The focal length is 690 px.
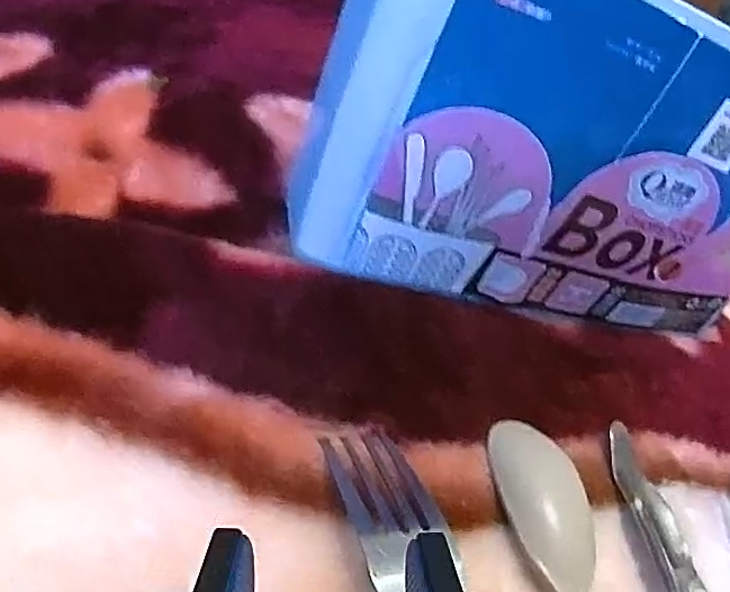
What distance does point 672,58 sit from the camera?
0.171 metres

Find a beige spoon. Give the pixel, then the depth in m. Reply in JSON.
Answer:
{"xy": [549, 525], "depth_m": 0.169}

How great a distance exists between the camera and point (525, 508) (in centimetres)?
17.0

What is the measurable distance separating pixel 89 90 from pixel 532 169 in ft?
0.570

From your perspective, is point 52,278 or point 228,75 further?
point 228,75

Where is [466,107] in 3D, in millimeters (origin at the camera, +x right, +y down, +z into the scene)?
(28, -52, 184)

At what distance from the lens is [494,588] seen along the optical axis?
15.6 centimetres

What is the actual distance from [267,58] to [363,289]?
0.510ft

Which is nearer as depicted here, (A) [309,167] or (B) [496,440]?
(B) [496,440]

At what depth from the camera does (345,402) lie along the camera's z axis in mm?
183

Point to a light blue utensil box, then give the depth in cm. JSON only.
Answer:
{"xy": [532, 131], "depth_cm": 18.7}

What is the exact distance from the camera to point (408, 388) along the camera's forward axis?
194mm

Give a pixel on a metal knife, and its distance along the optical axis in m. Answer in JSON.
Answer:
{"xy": [667, 558], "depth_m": 0.176}

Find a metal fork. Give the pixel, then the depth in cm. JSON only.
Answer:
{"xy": [380, 513], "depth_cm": 15.6}

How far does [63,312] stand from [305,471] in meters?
0.077

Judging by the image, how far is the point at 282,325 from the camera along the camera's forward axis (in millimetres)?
196

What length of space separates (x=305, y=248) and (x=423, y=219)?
0.043m

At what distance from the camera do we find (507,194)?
202mm

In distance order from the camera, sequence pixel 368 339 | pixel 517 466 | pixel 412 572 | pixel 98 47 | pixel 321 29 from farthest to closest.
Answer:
pixel 321 29, pixel 98 47, pixel 368 339, pixel 517 466, pixel 412 572

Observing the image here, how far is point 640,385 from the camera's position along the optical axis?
0.232m

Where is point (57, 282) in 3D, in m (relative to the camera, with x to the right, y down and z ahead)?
(-0.085, -0.005, 0.181)
